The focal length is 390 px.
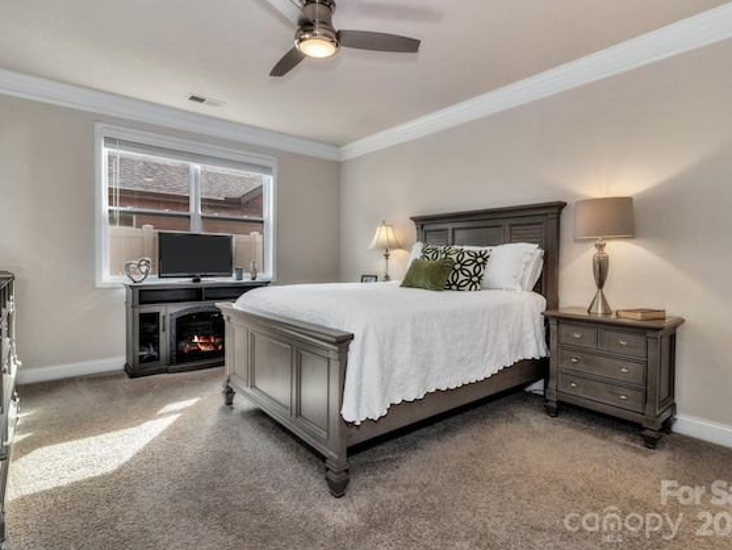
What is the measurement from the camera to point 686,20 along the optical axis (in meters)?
2.47

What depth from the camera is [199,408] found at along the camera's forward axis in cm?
303

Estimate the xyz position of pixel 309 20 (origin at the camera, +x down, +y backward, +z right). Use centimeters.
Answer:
(-128, -200, -28)

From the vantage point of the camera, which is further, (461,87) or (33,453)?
(461,87)

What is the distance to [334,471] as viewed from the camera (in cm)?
190

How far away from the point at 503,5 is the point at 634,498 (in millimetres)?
2774

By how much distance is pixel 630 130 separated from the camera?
281 centimetres

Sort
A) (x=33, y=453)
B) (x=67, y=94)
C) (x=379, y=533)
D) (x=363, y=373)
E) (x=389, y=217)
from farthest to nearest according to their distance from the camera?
(x=389, y=217) → (x=67, y=94) → (x=33, y=453) → (x=363, y=373) → (x=379, y=533)

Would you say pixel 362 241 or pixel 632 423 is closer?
pixel 632 423

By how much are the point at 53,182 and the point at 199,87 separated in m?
1.58

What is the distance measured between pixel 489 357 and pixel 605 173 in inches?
66.5

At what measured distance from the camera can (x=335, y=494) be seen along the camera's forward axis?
74.5 inches

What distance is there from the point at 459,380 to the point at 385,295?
70 cm

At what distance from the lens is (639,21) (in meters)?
2.51

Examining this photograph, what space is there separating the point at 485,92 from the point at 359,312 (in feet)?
8.89

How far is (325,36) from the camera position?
2.02 meters

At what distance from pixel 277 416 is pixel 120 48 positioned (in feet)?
9.41

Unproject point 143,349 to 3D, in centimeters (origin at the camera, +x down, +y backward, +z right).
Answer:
(73, -390, -217)

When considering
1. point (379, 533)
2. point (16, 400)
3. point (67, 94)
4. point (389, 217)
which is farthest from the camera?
point (389, 217)

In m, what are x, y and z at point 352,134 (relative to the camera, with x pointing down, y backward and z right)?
(-1.75, -4.92, -0.16)

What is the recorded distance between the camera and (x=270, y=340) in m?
2.48

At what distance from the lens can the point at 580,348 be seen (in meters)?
2.69
